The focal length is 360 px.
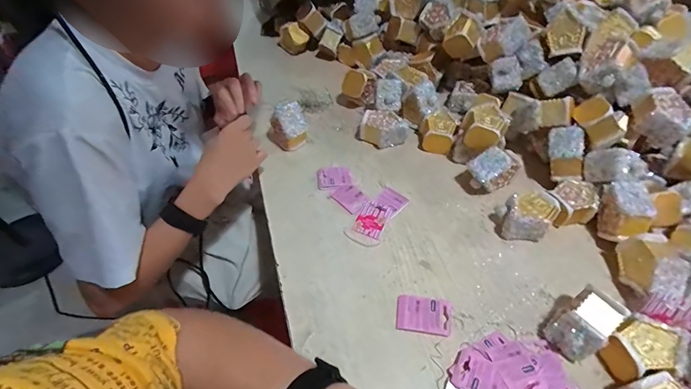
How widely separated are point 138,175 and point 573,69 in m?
0.706

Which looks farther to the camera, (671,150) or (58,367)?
(671,150)

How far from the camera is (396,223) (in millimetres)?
568

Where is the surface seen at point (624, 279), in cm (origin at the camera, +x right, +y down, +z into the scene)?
(37.5, 11.4, 48.9)

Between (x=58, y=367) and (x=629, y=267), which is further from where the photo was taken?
(x=629, y=267)

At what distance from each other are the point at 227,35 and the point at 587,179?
59.8 centimetres

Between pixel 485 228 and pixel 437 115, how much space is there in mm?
231

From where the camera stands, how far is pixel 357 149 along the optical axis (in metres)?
0.675

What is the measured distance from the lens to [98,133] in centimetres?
42.9

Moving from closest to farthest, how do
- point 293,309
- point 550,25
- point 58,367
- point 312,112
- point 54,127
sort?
point 58,367, point 54,127, point 293,309, point 550,25, point 312,112

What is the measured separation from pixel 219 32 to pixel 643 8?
72.1 centimetres

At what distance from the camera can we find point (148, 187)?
0.530 meters

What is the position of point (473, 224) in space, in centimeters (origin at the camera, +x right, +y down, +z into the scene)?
(20.0, 4.7, 56.8)

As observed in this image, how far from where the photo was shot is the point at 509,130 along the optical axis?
2.179 ft

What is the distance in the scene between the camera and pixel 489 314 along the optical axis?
47.6 centimetres

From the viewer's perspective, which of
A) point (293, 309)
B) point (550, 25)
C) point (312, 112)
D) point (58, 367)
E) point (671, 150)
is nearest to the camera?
point (58, 367)

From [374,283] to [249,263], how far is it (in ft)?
1.039

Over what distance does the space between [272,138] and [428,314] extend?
42.7 centimetres

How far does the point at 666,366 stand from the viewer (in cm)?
39.2

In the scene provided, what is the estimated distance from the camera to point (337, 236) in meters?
0.557

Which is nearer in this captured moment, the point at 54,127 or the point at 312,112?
the point at 54,127

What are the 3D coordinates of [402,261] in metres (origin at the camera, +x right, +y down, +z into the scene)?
(0.082, 0.096, 0.525)

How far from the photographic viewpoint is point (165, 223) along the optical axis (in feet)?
1.675
